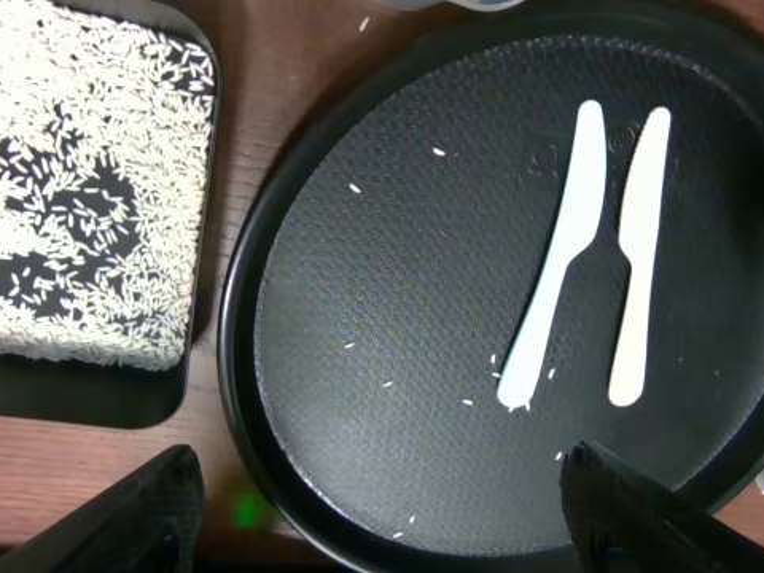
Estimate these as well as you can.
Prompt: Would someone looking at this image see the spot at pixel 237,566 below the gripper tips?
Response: Yes.

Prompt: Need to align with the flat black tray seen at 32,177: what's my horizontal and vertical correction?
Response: Left by 0.159 meters, up by 0.014 meters.

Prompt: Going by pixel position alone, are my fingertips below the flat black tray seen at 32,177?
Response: Yes.

